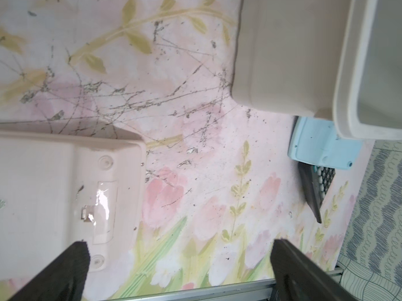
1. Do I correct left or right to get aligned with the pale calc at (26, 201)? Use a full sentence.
From the hand's current position, the pale calc at (26, 201) is to the left.
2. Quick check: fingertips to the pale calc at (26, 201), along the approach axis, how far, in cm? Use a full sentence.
Along the gripper's pointing direction, the pale calc at (26, 201) lies ahead of the fingertips by 5.7 centimetres.
